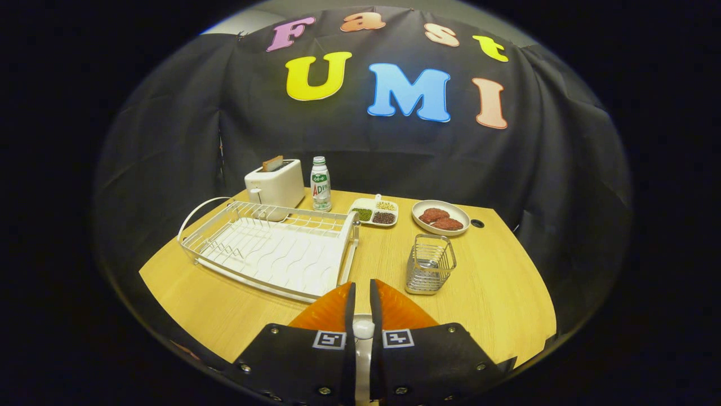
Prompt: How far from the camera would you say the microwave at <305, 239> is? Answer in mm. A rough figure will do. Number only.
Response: not found

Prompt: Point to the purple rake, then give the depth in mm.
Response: not visible

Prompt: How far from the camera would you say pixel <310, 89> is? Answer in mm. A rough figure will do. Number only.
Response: 596

